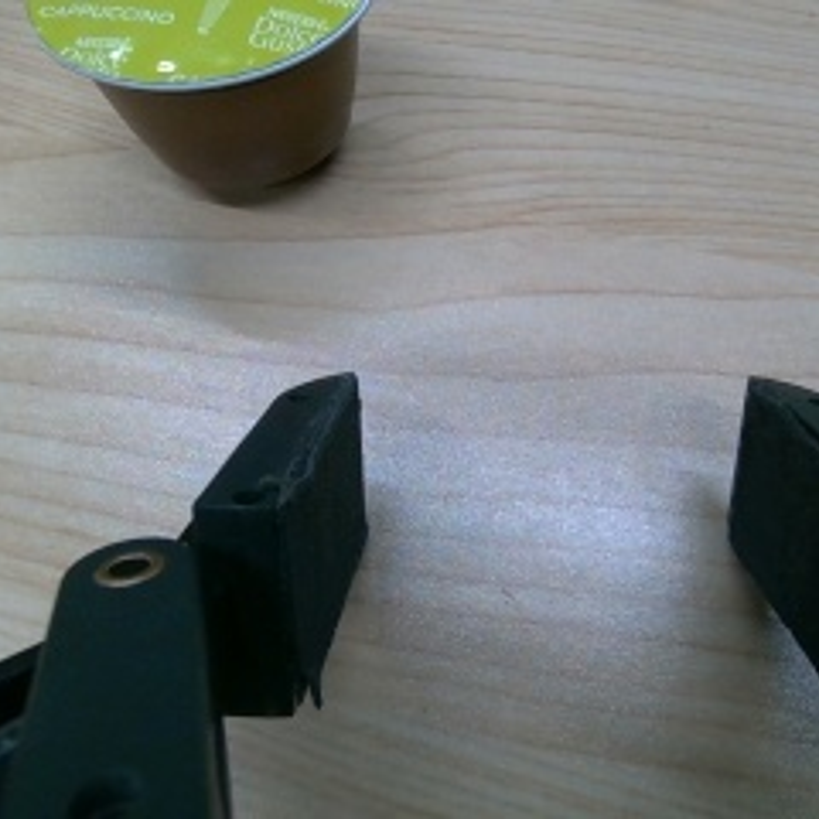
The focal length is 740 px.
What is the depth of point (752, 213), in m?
0.14
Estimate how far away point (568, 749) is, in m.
0.09
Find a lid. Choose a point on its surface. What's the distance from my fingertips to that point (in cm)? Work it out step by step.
Where the fingertips would meet: pixel (548, 452), depth ≈ 11.2 cm
Lid: pixel (141, 42), depth ≈ 10.5 cm
Ahead = object depth − fingertip depth = 10.5 − 11.2 = -0.7 cm
Right of the fingertips ≈ -5.9 cm
Down from the fingertips ≈ -5.9 cm
Distance = √(ahead² + right² + down²) = √((-0.7)² + (-5.9)² + (-5.9)²) = 8.4 cm
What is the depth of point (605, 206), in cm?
13.9
